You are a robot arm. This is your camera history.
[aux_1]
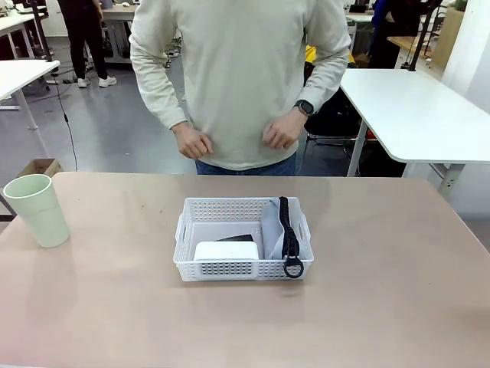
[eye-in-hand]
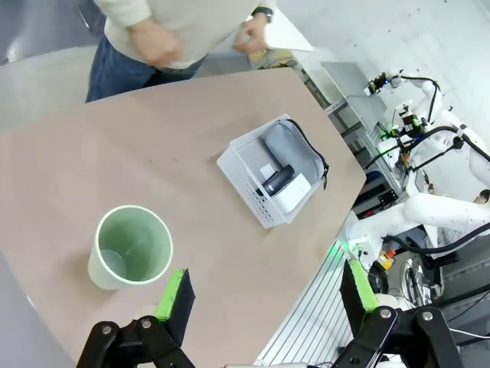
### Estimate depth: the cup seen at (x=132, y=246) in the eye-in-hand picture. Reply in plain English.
I'd estimate 1.2 feet.

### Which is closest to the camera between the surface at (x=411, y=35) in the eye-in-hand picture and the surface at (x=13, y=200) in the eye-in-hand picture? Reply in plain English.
The surface at (x=13, y=200) in the eye-in-hand picture.

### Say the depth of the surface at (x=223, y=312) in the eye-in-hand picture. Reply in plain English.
Approximately 1.6 feet.

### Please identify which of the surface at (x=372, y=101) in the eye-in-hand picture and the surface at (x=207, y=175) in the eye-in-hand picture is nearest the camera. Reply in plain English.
Pretty sure it's the surface at (x=207, y=175) in the eye-in-hand picture.

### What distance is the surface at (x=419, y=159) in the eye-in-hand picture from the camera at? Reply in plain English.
The depth is 8.9 feet.

